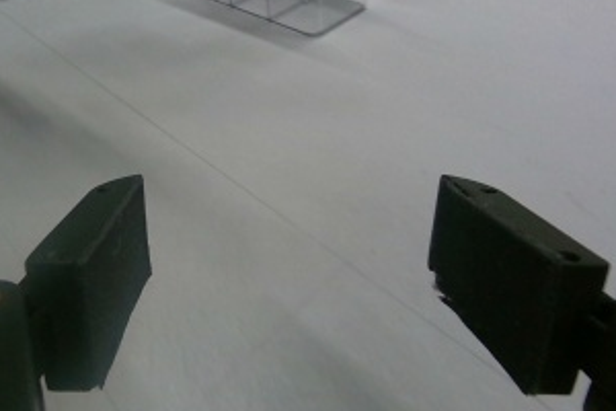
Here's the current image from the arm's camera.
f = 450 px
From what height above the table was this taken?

14.7 centimetres

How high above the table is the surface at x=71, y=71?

0.0 centimetres

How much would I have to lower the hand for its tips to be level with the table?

6.0 centimetres

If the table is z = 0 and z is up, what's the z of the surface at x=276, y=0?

1.8 centimetres

